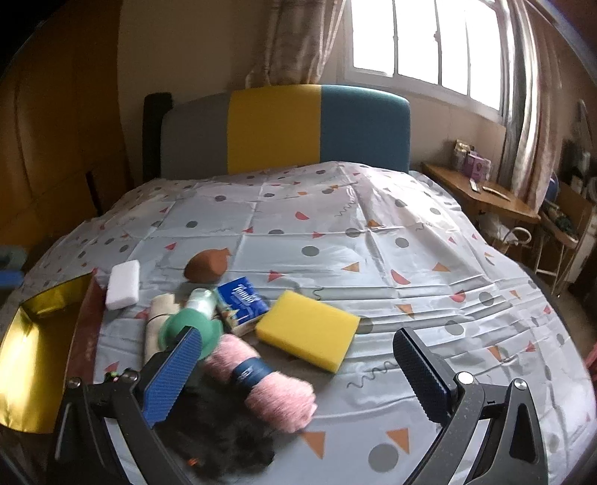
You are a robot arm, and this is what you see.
Prompt: In terms of distance from the camera, does the wooden side table seen at <481, 197> exceed the yellow sponge seen at <309, 328>?
Response: yes

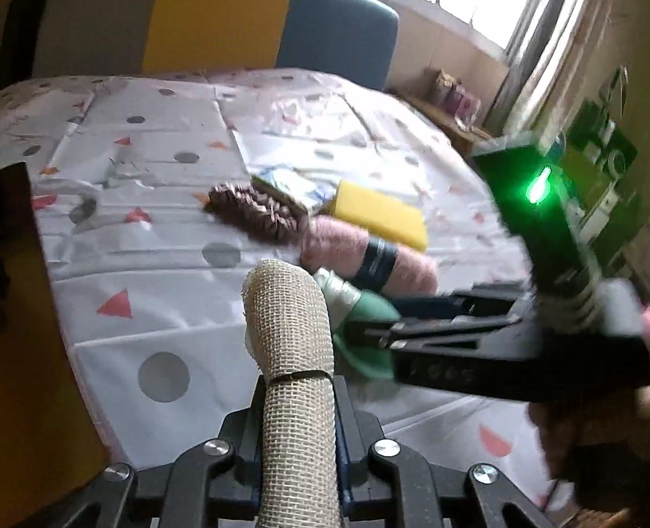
Prompt: In terms of distance from the camera, does the point at <212, 28> exceed the point at <442, 116>?
Response: no

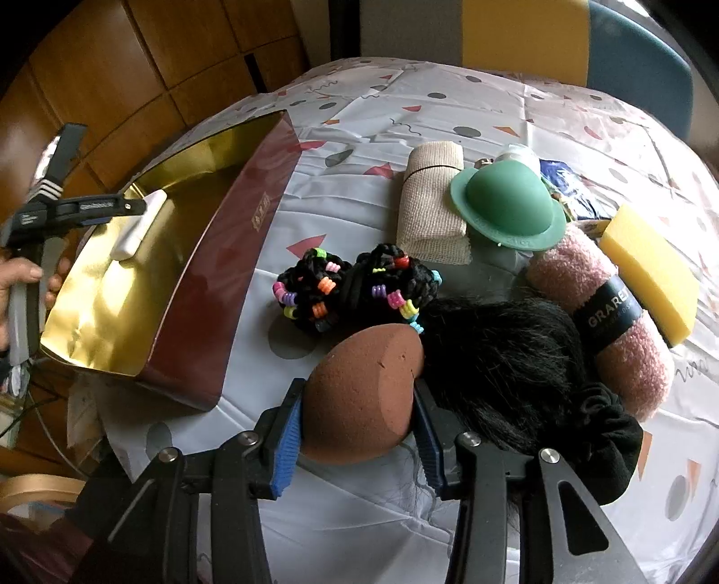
Prompt: In terms of distance from the camera, does the box seen at <234, 288> exceed the point at <440, 124>?
Response: no

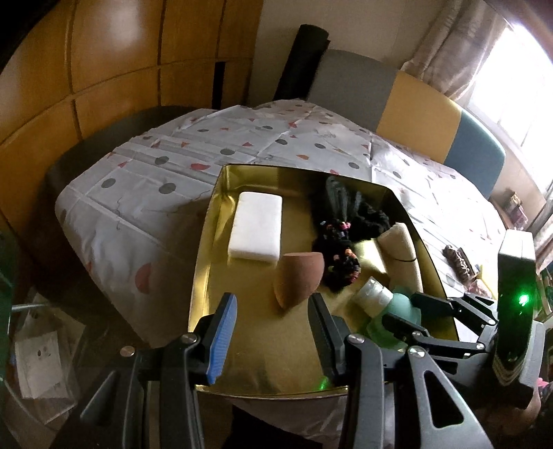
Prompt: In terms of distance from the camera, does the white sponge seen at <257, 225> exceed the point at <134, 107>?
Response: no

